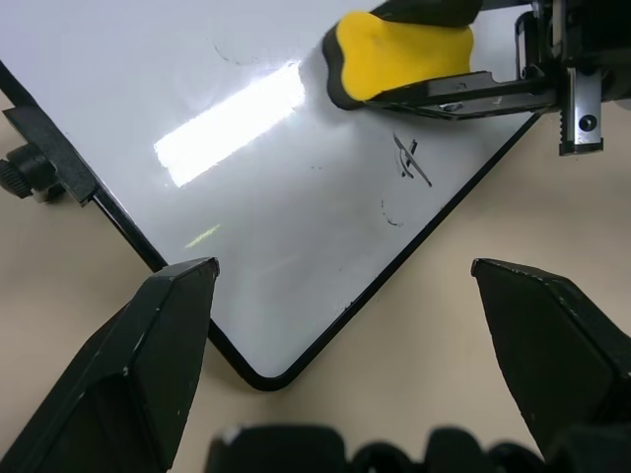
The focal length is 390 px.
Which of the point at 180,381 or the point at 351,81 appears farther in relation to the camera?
the point at 351,81

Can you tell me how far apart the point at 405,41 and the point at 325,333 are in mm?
128

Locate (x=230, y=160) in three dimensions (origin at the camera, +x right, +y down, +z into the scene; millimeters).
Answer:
(-31, -28, 142)

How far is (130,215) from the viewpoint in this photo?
12.4 cm

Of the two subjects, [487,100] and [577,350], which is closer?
[577,350]

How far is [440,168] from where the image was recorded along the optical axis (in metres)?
0.19

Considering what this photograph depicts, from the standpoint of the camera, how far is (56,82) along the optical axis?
0.12 meters

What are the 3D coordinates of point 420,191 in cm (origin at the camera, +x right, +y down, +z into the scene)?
(4.9, -2.2, 18.4)

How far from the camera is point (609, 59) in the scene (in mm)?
139

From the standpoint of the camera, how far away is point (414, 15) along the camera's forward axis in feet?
0.54

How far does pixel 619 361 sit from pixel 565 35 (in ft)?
0.43

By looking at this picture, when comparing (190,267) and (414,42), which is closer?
(190,267)

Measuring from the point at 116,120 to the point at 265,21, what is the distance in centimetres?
7.2

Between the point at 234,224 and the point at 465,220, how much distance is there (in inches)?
4.85

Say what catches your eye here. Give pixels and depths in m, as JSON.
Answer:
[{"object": "drawings", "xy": [408, 163], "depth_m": 0.183}]

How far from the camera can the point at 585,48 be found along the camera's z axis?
13.6cm

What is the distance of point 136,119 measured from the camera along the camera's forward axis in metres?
0.13

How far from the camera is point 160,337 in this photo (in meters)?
0.07
